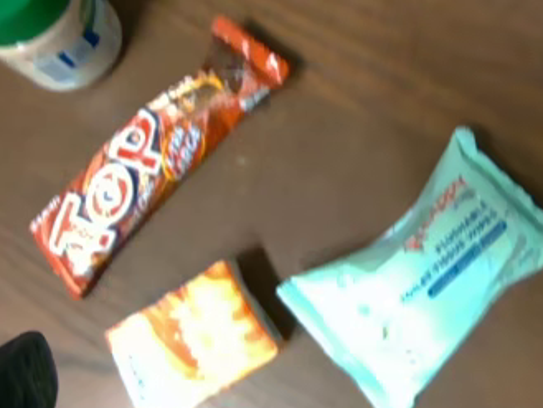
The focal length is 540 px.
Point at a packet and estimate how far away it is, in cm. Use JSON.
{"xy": [395, 301], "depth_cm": 24.6}
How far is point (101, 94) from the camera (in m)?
0.32
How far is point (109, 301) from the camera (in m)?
0.29
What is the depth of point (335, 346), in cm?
25.5
